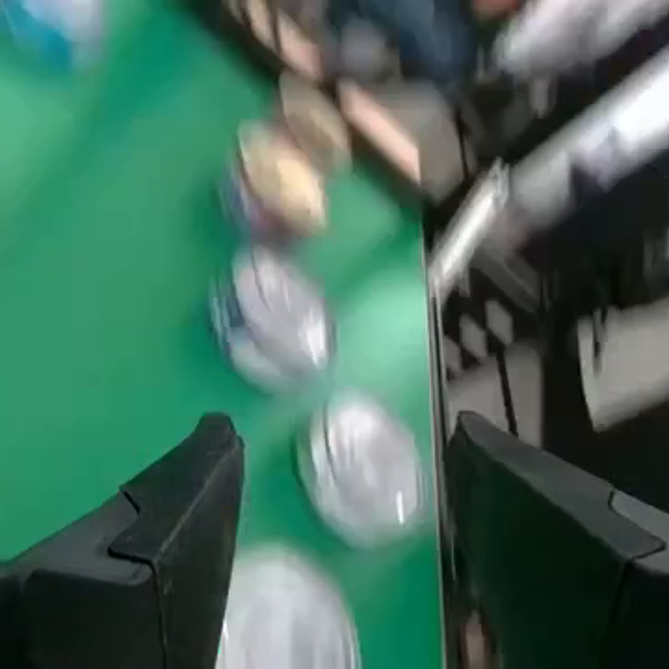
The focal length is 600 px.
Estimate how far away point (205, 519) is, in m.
0.08
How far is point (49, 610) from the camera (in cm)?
3.9
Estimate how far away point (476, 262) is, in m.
0.74
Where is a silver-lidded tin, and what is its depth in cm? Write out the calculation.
Pixel: (357, 452)
Endpoints: (329, 403), (396, 536)
Size in the image = sqrt((396 - 329)^2 + (536 - 403)^2) = 149 px
Physical size: about 8.8 cm
Distance from the camera = focal length * physical size / size in the image = 600 * 8.8 / 149 = 35.4 cm
